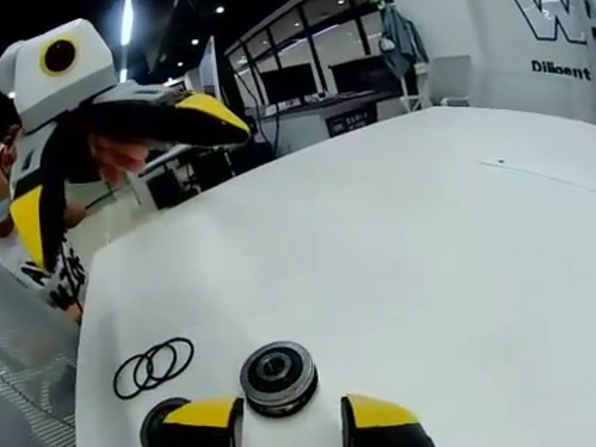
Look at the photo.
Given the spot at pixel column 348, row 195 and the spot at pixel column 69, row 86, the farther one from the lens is the spot at pixel column 348, row 195.
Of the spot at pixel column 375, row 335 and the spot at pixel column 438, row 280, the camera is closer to the spot at pixel column 375, row 335.
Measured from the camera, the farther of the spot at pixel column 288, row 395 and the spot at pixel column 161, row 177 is the spot at pixel column 161, row 177.
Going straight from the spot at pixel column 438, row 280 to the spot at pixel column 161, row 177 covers 152.5 in.
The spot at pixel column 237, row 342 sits 7.7 in from the camera.
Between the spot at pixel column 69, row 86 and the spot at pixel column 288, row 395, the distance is 9.1 in.
